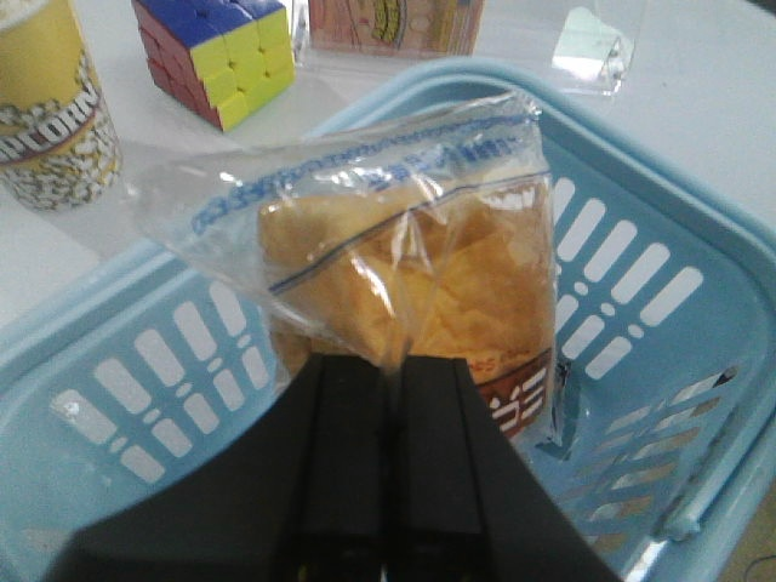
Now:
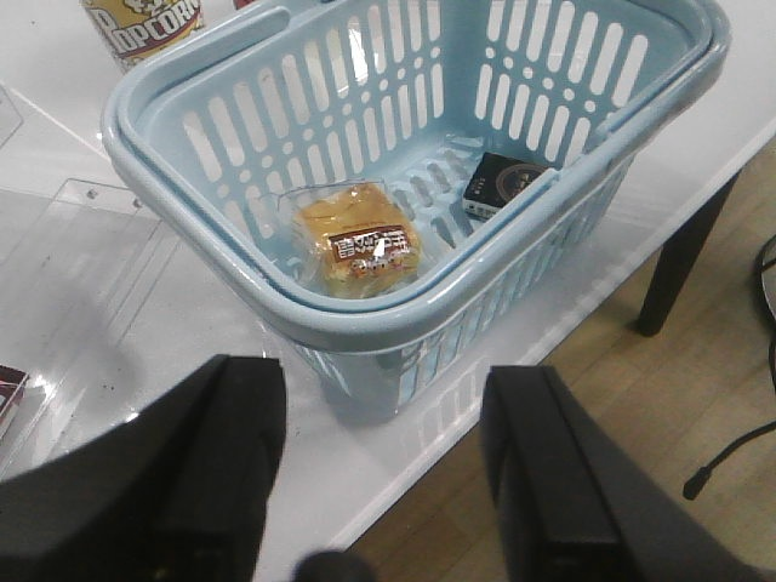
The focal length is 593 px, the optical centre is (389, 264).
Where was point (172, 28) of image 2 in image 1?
[59, 136]
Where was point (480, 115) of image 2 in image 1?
hidden
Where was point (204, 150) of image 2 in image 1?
[89, 420]
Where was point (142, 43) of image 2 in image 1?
[16, 154]
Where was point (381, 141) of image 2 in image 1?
hidden
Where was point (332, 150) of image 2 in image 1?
hidden
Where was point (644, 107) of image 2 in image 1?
[736, 468]
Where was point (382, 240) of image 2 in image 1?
hidden
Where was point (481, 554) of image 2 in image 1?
out of view
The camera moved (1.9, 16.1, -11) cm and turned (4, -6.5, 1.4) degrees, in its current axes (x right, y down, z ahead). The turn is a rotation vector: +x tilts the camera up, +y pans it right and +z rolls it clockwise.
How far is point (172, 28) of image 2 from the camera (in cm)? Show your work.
In image 1: (59, 136)
Lens distortion: small
With the camera's turn undone = (59, 136) rotated by (-4, 6.5, -1.4) degrees = (143, 191)
Disparity in y = 191 - 28 = 163 px
Pixels from centre = 191 - 264 = -73 px
Depth = (focal length · move down - pixels from centre · move ahead) / disparity = (593 · 16.1 - (-73) · (-11)) / 163 = (9547.3 - 803) / 163 = 8744.3 / 163 = 53.6 cm
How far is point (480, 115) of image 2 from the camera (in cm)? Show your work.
In image 1: hidden, so can't triangulate
Depth by eye ≈ 52.2 cm
